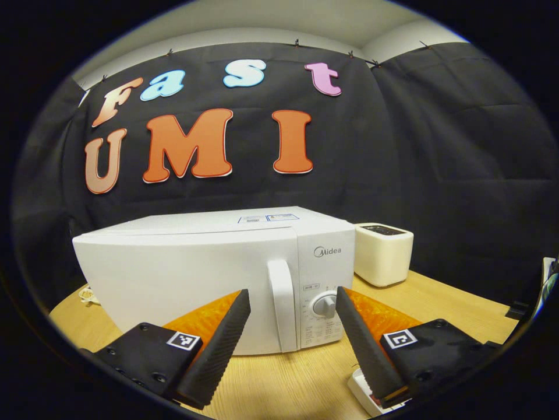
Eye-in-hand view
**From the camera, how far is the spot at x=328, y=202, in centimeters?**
76.0cm.

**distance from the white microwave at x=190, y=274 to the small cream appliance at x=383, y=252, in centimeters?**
39.9cm.

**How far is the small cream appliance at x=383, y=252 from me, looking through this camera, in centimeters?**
37.9cm.

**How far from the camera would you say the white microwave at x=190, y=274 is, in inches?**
7.0in.

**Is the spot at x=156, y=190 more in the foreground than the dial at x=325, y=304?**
No.

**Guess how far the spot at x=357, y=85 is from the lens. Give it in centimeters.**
76.3cm.

